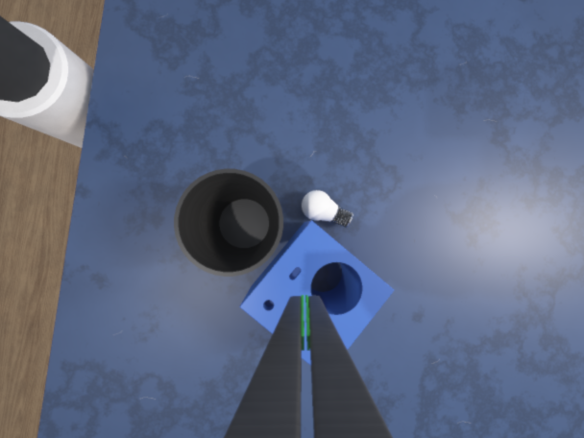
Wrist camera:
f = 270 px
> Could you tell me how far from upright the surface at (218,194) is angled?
About 9°.
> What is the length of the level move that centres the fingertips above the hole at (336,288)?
About 2.8 centimeters.
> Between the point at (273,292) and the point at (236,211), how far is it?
About 10.1 centimeters.
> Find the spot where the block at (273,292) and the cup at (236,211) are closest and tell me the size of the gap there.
About 0.7 centimeters.
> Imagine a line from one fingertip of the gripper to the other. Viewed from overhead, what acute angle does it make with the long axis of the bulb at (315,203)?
About 26°.
